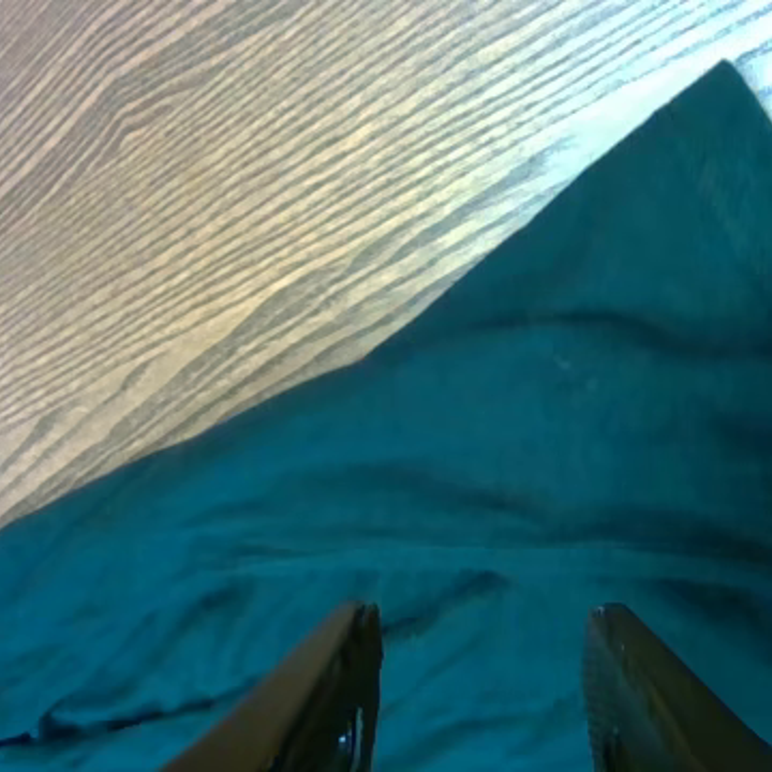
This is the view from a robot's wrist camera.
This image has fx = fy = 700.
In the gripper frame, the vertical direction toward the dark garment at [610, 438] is down.
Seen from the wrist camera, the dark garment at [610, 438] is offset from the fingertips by 39mm right.
